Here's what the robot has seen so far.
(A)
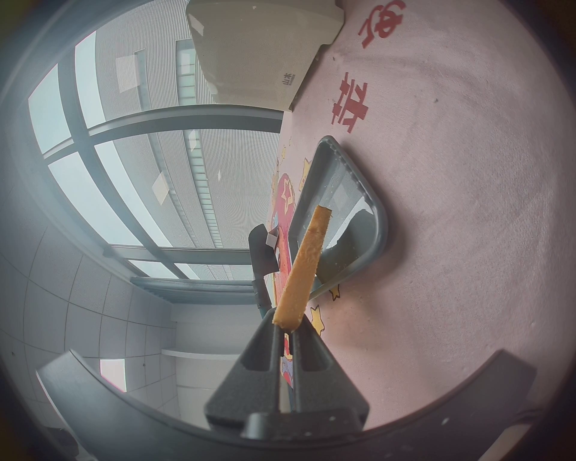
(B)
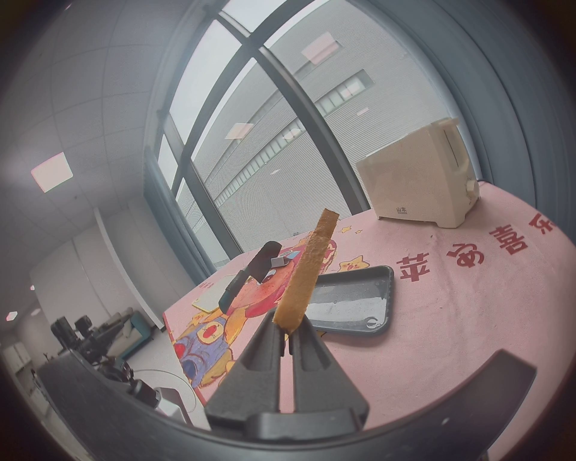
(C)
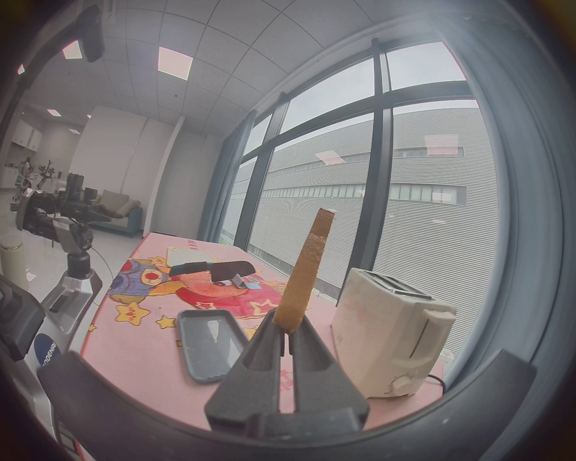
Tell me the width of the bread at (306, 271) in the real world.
1.2 cm
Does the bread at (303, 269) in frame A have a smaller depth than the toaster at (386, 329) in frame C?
yes
